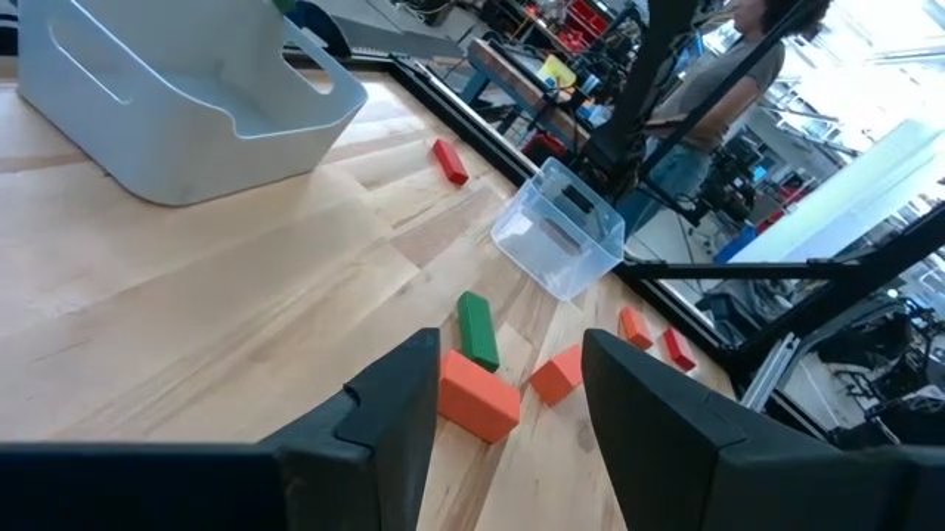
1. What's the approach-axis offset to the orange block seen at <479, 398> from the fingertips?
16.3 cm
